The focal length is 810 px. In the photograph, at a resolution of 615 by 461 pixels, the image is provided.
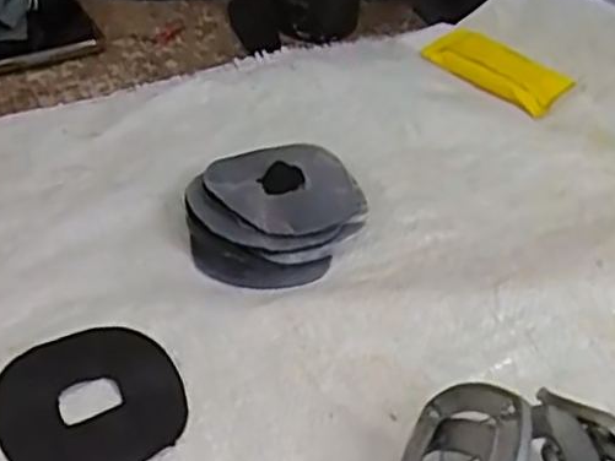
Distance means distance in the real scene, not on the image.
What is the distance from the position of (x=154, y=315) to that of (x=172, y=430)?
0.067 m

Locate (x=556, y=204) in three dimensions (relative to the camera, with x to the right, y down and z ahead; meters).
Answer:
(0.149, -0.016, 0.493)

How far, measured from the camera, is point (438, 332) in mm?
399

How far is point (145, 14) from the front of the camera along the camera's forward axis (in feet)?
2.140

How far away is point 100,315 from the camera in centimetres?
39.1

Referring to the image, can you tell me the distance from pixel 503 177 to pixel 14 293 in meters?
0.297

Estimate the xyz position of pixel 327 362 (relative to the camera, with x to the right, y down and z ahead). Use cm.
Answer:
(0.9, 6.3, 39.0)

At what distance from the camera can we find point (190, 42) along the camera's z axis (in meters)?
0.608

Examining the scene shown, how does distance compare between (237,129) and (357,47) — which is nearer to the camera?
(237,129)

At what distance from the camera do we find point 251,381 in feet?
1.245

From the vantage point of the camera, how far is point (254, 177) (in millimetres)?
453

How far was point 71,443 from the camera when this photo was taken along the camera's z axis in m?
0.340

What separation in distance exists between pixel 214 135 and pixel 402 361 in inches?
7.97

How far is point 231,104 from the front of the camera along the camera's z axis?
53.9 centimetres

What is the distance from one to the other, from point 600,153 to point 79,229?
33.2 centimetres

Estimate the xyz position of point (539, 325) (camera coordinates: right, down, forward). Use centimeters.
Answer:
(11.4, 4.7, 40.7)

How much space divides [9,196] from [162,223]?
0.090m

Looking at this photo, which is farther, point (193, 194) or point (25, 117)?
point (25, 117)

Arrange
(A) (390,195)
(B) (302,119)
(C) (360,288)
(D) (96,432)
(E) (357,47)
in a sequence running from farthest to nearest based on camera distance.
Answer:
(E) (357,47) → (B) (302,119) → (A) (390,195) → (C) (360,288) → (D) (96,432)

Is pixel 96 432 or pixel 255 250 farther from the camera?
pixel 255 250

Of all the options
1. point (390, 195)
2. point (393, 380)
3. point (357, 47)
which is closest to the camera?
point (393, 380)

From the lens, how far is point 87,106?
1.740ft

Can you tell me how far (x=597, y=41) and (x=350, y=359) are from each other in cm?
34.0
